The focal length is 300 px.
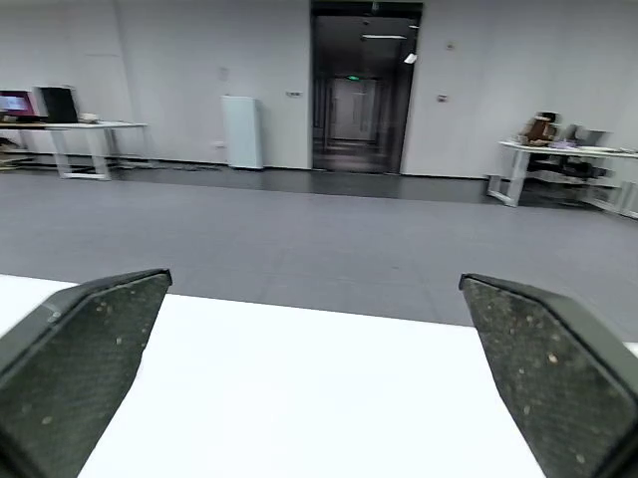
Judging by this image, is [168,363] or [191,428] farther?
[168,363]

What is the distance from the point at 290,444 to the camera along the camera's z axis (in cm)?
22.0

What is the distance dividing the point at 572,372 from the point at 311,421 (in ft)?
0.711

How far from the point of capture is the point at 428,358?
30.7 cm

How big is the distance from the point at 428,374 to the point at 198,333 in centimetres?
23.6

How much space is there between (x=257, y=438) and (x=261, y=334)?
4.59 inches

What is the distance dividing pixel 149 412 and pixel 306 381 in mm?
127

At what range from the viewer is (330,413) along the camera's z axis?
244 millimetres

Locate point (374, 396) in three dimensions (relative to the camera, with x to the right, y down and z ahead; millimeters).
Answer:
(49, 121, 262)

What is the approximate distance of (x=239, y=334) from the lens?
324 mm

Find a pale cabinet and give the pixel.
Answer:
(242,131)

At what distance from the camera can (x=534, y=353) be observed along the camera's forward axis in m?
0.066

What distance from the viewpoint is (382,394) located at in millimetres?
264

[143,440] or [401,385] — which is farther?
[401,385]

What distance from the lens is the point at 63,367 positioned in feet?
0.186

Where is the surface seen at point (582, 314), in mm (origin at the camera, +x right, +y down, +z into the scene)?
(54, 12, 62)

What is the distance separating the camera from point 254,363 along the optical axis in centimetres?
28.7

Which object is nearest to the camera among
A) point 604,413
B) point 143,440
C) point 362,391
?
point 604,413

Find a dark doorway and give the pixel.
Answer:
(365, 85)
